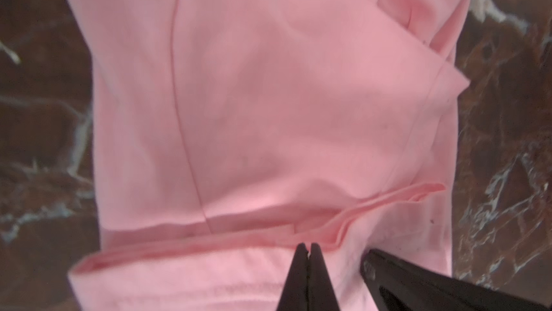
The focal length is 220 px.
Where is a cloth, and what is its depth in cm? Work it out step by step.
Position in the image: (280, 83)
Opposite edges: (94, 132), (456, 132)
Size in the image = 456 - 94 = 362 px
Actual size ≈ 21.4 cm
Distance from the camera = focal length · actual size / size in the image = 220 · 21.4 / 362 = 13.0 cm
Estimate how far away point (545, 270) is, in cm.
20.6
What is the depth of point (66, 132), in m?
0.108
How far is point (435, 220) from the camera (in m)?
0.148
